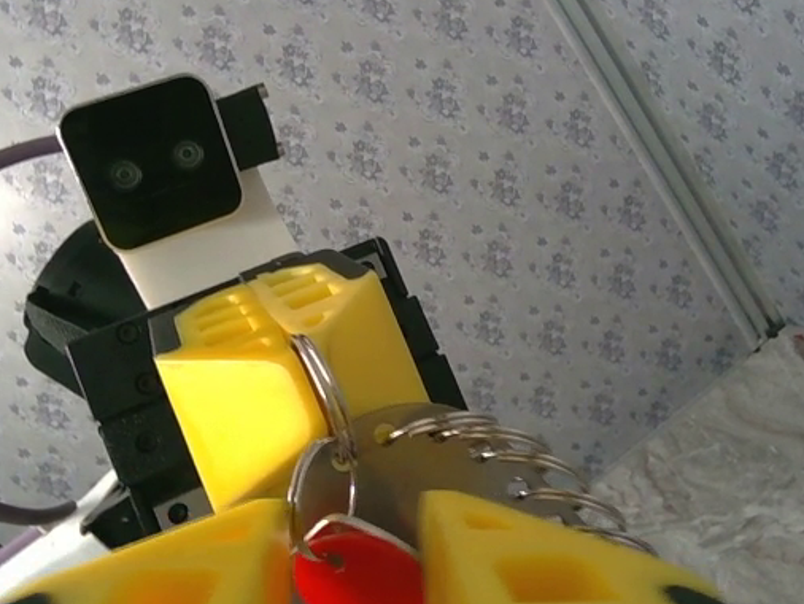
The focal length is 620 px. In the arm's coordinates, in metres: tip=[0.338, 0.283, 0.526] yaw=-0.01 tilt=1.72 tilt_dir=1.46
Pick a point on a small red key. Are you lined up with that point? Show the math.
Small red key: pixel (363, 593)
Spot straight below the gripper: (367, 538)
Gap right in the picture ≈ -0.005 m
Gap up in the picture ≈ -0.003 m
Picture right, in the arm's axes = (cos(yaw), sin(yaw)) = (cos(-0.01), sin(-0.01)) = (1.000, -0.010)
Picture up, in the arm's axes = (-sin(yaw), cos(yaw)) = (0.010, 1.000)
Move = gap right × picture right + gap up × picture up = -0.005 × (1.000, -0.010) + (-0.003) × (0.010, 1.000) = (-0.005, -0.003) m
Goal = tip + move = (0.338, 0.283) + (-0.005, -0.003) = (0.333, 0.280) m
Length of the move = √((-0.005)² + (-0.003)²) = 0.006 m
Lined up (within 0.02 m)? 0.006 < 0.02, so yes
